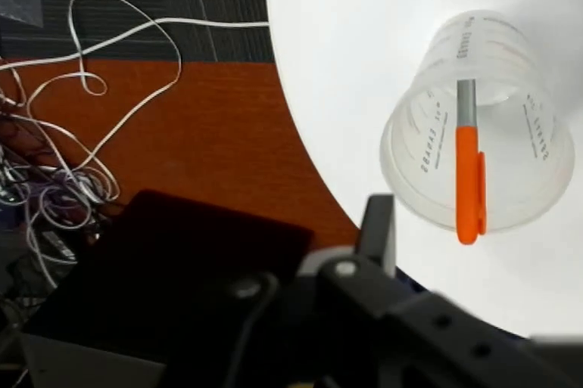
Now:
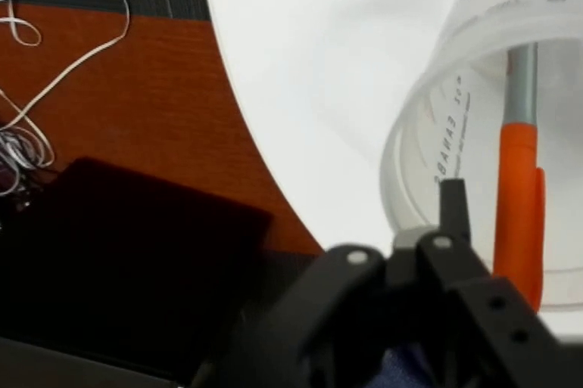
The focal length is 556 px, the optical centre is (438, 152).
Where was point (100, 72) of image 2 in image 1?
[157, 113]
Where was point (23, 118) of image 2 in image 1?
[93, 159]
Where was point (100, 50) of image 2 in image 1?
[157, 94]
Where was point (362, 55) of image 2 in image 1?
[372, 88]
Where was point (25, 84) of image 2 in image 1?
[94, 128]
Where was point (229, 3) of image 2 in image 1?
[284, 61]
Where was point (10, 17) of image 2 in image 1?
[81, 71]
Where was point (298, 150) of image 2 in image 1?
[334, 156]
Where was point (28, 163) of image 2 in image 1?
[98, 198]
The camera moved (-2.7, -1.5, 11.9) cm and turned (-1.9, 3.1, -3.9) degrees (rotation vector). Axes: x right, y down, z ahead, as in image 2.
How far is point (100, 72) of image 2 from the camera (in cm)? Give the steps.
In image 1: (157, 113)
Lens distortion: small
Corrected for the turn = (157, 113) rotated by (1.9, -3.1, 3.9) degrees = (121, 72)
Disparity in x = 121 − 100 = 21 px
Pixels from centre = 121 − 438 = -317 px
Depth = (focal length × move right − pixels from centre × move ahead) / disparity = (556 × (-2.7) − (-317) × 11.9) / 21 = (-1501.2 − (-3772.3)) / 21 = 2271.1 / 21 = 108.1 cm
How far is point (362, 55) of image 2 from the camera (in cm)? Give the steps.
In image 1: (372, 88)
Lens distortion: small
Corrected for the turn = (372, 88) rotated by (1.9, -3.1, 3.9) degrees = (346, 63)
Disparity in x = 346 − 362 = -16 px
Pixels from centre = 346 − 438 = -92 px
Depth = (focal length × move right − pixels from centre × move ahead) / disparity = (556 × (-2.7) − (-92) × 11.9) / (-16) = (-1501.2 − (-1094.8)) / (-16) = -406.4 / (-16) = 25.4 cm
